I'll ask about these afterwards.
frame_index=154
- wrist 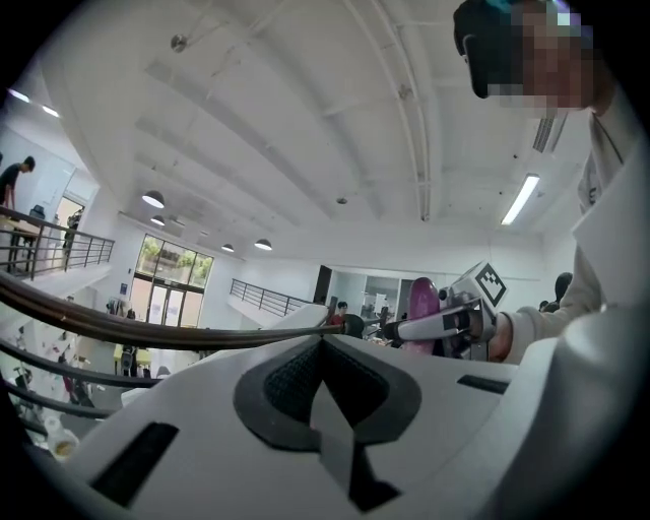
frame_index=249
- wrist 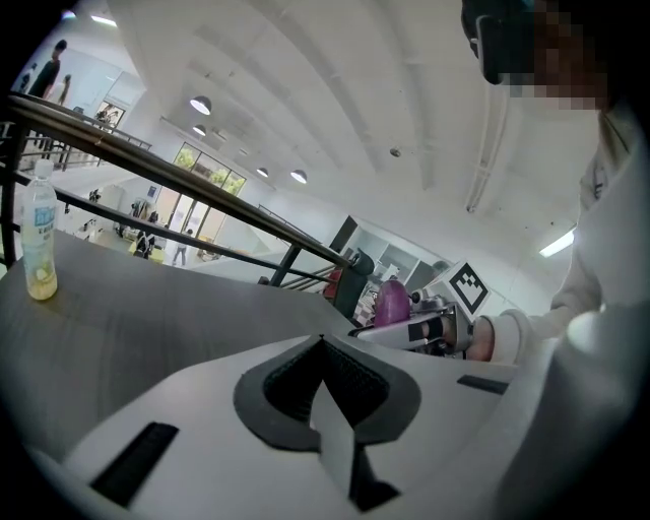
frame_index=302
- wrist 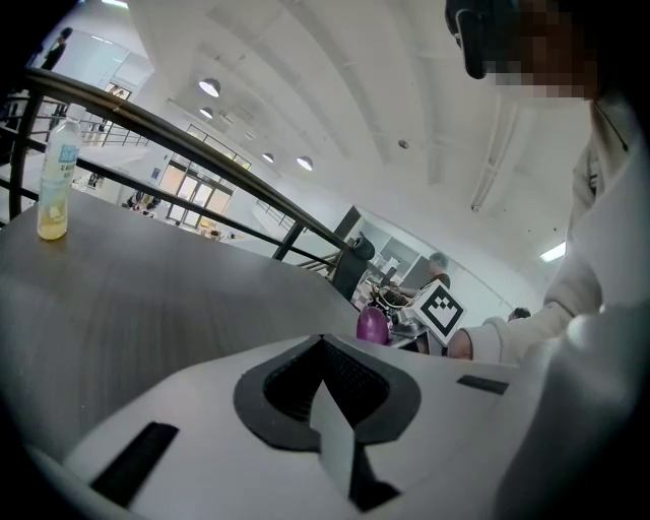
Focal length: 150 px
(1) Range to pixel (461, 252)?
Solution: 280 centimeters
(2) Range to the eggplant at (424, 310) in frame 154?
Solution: 20 centimeters
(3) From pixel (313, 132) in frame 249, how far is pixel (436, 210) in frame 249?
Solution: 407 centimeters
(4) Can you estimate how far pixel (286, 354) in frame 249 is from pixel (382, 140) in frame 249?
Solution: 432 centimeters
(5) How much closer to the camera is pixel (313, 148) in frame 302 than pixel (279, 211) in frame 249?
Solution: 136 centimeters
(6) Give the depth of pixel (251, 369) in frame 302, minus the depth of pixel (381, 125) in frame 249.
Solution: -254 centimeters
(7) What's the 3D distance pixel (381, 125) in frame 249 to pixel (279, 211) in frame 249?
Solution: 503 centimeters
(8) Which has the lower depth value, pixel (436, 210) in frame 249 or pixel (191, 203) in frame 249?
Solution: Pixel (436, 210) in frame 249
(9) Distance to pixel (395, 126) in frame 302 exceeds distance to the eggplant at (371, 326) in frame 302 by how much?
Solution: 240 centimeters
